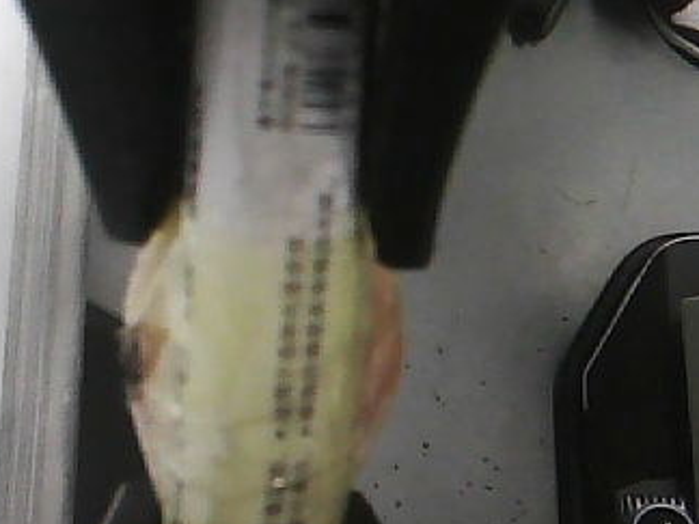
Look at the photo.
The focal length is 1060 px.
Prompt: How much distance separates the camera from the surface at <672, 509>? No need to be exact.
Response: Estimated at 0.84 metres.

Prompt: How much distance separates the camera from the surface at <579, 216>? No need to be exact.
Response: Estimated at 1.10 metres.

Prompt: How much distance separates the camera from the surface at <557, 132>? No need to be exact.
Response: Estimated at 1.13 metres.

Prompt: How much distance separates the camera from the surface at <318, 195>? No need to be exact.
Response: Estimated at 0.09 metres.

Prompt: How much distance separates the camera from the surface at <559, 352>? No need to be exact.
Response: Estimated at 1.06 metres.

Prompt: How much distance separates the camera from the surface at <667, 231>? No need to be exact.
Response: Estimated at 1.09 metres.

